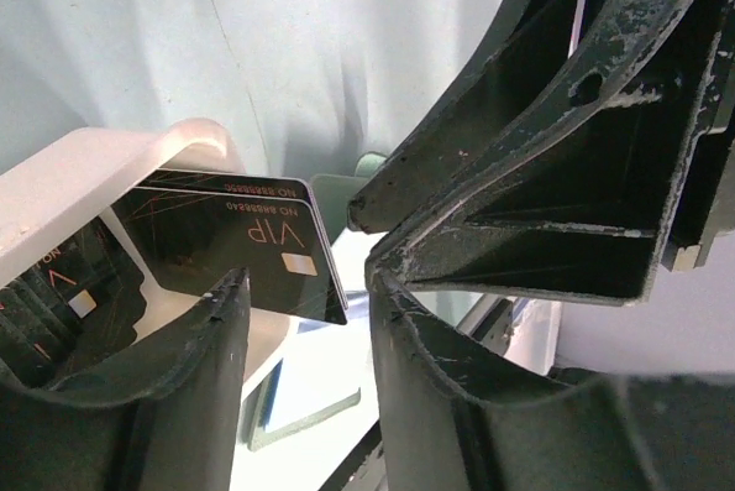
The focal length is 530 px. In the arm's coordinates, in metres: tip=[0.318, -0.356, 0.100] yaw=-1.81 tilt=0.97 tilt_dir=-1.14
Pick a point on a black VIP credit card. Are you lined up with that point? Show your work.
Black VIP credit card: at (204, 234)
Where the gripper would land if it went straight down: (216, 245)
Gap right in the image ≈ 0.000 m
Gap up in the image ≈ 0.002 m
Image right, in the arm's axes = (cos(yaw), sin(yaw)) = (cos(-1.81), sin(-1.81)) = (-0.237, -0.972)
Image up, in the arm's axes = (-sin(yaw), cos(yaw)) = (0.972, -0.237)
Move = gap right × image right + gap up × image up = 0.000 × (-0.237, -0.972) + 0.002 × (0.972, -0.237) = (0.002, 0.000) m
Goal = tip + move = (0.318, -0.356) + (0.002, 0.000) = (0.320, -0.356) m
Distance to move = √(0.002² + 0.000²) = 0.002 m
Lined up (within 0.02 m)? 0.002 < 0.02, so yes
